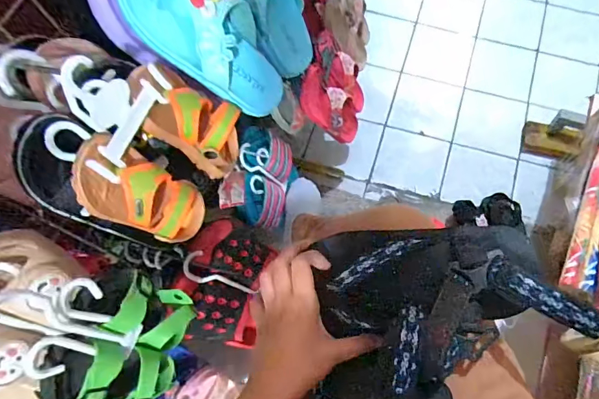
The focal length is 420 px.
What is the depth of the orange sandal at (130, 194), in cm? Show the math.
Opposite edges: (74, 159), (199, 230)
Actual size ≈ 14.3 cm
Size in pixels = sqrt((199 - 74)^2 + (230 - 159)^2) = 144 px
Distance from the camera = focal length * actual size / size in pixels = 420 * 14.3 / 144 = 41.7 cm
